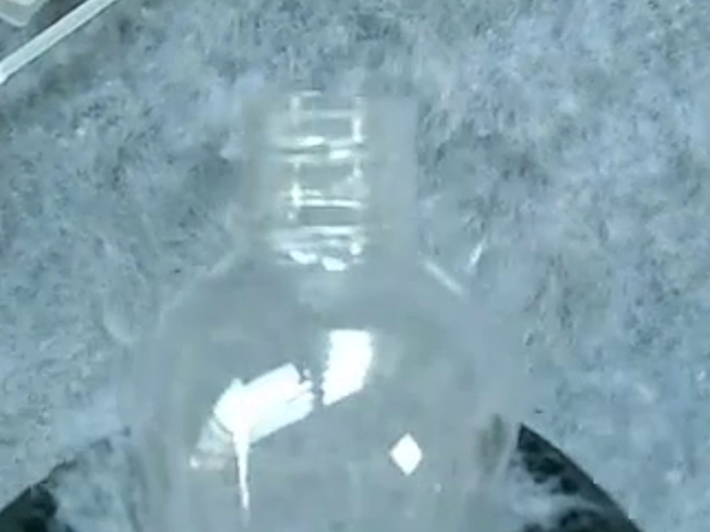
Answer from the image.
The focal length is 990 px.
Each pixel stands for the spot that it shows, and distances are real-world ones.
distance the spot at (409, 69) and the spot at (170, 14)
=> 0.050 metres
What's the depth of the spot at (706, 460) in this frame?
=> 0.230 metres
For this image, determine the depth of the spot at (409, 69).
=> 0.205 metres
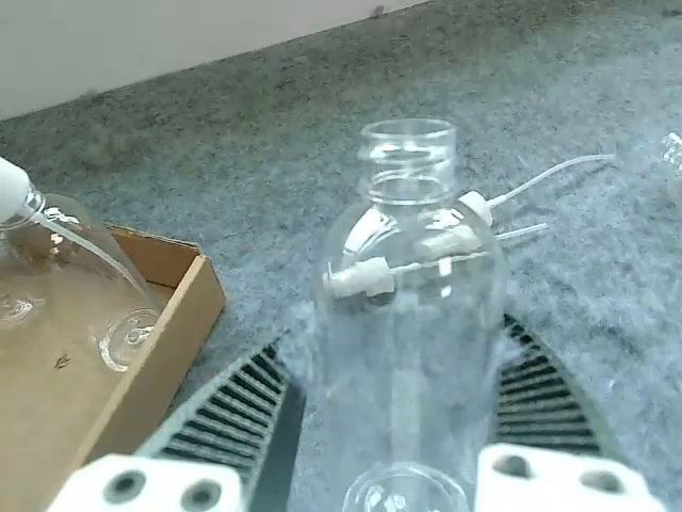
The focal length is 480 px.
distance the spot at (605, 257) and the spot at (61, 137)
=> 0.390 metres
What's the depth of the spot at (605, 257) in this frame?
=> 0.263 metres
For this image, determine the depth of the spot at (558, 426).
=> 0.087 metres
